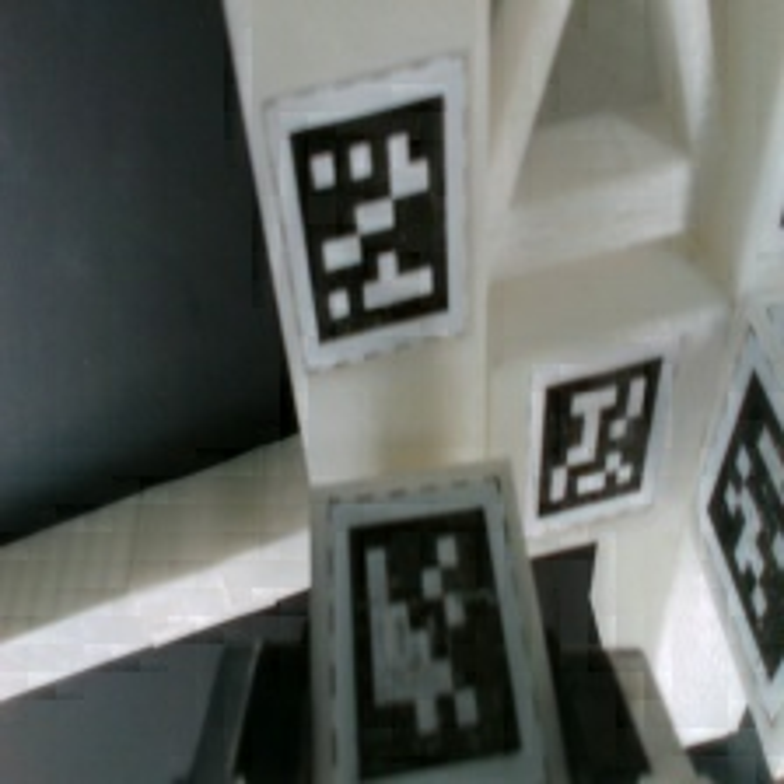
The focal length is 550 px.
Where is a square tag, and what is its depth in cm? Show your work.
Location: (369, 176)
Opposite edges: (284, 227), (464, 200)
Apparent span = sqrt((464 - 284)^2 + (227 - 200)^2) = 182 px
Actual span: about 2.6 cm
Distance from the camera = focal length * actual span / apparent span = 550 * 2.6 / 182 = 7.9 cm
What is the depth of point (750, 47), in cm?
7.8
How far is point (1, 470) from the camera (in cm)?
21.8
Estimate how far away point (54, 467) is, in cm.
22.0
